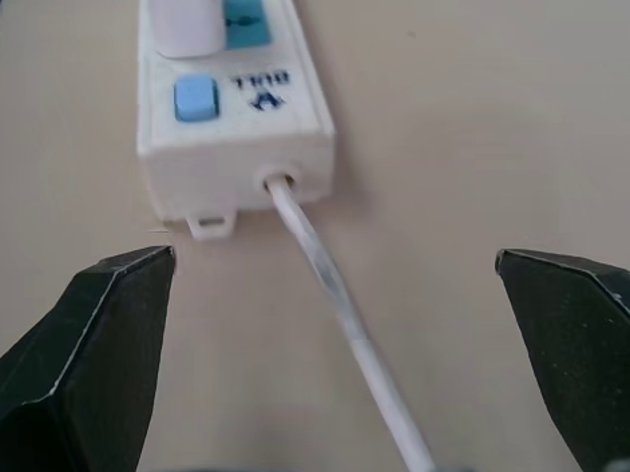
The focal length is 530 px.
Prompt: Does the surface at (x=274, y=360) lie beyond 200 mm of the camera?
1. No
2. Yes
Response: 1

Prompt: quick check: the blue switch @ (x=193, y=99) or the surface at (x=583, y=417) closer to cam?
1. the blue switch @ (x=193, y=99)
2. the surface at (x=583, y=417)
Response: 2

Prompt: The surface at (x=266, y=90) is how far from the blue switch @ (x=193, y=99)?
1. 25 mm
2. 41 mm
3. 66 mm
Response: 1

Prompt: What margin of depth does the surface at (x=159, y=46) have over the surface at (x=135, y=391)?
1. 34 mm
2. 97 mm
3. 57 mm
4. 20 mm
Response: 2

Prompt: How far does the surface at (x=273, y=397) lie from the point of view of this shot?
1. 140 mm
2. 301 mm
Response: 1

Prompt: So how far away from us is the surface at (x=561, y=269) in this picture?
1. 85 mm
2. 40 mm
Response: 1

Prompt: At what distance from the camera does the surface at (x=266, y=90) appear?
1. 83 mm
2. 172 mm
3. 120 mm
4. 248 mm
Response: 2

